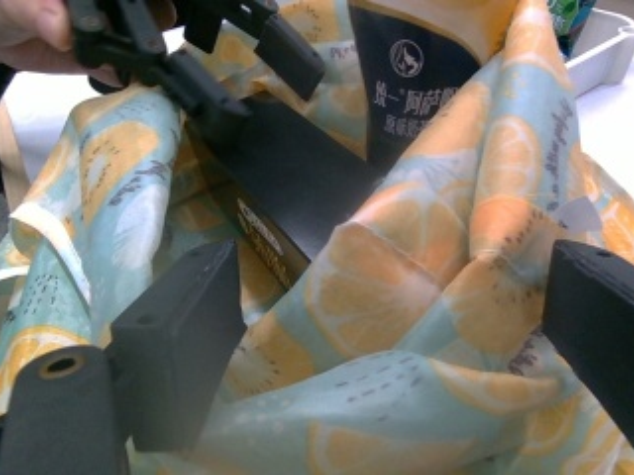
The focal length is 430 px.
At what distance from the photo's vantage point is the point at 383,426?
0.07m

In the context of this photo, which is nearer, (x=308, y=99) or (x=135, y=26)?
(x=135, y=26)

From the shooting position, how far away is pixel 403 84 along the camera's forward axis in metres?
0.15

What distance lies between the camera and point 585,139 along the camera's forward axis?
0.26 meters

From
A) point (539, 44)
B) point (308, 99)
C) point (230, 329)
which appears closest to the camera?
point (230, 329)

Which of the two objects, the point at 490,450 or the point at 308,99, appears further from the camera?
the point at 308,99

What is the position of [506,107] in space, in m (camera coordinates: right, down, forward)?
(0.048, -0.033, 0.105)

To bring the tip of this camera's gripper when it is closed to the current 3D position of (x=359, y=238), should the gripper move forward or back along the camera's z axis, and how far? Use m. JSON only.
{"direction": "back", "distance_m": 0.027}

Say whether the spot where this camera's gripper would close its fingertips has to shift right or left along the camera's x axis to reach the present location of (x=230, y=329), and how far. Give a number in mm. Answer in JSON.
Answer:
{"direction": "left", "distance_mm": 36}

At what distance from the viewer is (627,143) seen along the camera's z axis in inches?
10.00

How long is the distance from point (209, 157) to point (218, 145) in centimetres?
1.3

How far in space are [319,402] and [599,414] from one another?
0.06 metres

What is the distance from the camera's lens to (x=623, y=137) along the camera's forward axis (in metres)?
0.26

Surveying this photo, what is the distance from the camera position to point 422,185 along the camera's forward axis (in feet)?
0.31

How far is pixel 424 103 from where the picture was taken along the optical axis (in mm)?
152

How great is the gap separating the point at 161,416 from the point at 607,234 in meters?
0.15

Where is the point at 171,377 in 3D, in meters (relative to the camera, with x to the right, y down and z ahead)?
(-0.021, 0.021, 0.066)

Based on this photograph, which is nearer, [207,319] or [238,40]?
[207,319]

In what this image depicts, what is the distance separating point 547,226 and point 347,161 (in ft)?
0.38

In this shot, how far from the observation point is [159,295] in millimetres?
76

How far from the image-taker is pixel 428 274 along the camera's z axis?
0.09m

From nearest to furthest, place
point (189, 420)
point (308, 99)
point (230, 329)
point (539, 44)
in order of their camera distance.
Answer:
1. point (189, 420)
2. point (230, 329)
3. point (539, 44)
4. point (308, 99)

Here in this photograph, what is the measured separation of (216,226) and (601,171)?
181 mm

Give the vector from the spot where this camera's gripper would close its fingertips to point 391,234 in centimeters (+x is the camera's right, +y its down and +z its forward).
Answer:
(-0.3, -0.7, -2.5)

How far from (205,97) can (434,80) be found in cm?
9.6

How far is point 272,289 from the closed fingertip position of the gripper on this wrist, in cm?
9.6

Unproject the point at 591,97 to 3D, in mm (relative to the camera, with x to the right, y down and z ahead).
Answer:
(199, -102, 295)
